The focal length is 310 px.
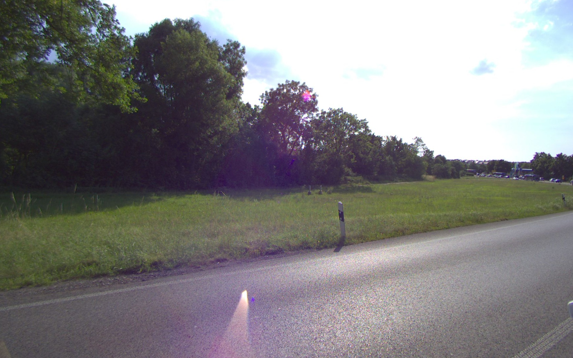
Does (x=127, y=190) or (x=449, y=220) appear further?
(x=127, y=190)

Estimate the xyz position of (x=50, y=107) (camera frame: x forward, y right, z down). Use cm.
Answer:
(2311, -1783, -518)

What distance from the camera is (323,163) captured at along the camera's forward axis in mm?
54998

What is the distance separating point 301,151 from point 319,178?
5238mm

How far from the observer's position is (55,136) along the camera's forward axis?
23.6 m

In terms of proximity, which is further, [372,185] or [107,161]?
[372,185]

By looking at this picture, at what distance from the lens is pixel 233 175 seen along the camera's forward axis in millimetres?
36566

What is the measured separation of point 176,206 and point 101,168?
42.4 ft

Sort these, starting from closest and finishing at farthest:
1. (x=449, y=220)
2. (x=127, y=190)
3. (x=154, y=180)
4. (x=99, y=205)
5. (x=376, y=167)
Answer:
(x=449, y=220) → (x=99, y=205) → (x=127, y=190) → (x=154, y=180) → (x=376, y=167)

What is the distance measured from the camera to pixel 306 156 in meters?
47.8

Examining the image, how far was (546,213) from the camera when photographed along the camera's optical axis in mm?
15506

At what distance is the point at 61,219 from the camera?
12.9m

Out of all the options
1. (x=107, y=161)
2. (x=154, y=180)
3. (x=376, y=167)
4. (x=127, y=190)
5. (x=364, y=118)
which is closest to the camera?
(x=127, y=190)

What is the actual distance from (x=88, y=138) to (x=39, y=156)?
410cm

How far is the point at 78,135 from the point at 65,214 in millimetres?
20584

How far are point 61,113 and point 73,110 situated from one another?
0.81 meters

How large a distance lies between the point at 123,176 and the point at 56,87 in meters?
22.3

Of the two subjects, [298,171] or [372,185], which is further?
[372,185]

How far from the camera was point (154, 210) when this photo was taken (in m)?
16.5

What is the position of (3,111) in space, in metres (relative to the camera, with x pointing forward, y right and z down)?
(20.50, -18.91, -4.35)

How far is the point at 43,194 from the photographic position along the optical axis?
19457 millimetres

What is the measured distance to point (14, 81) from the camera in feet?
20.3

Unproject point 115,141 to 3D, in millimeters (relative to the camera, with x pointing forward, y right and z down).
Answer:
(27121, -15171, -3159)
